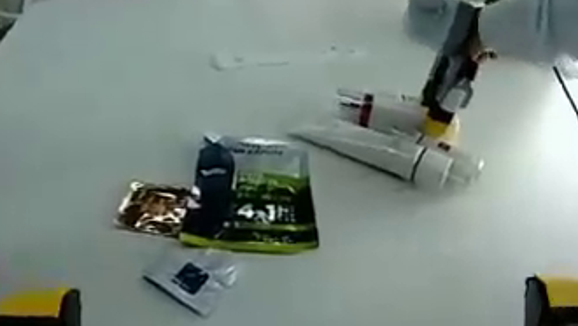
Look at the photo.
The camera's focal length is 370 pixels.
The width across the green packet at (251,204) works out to 11.2 cm.
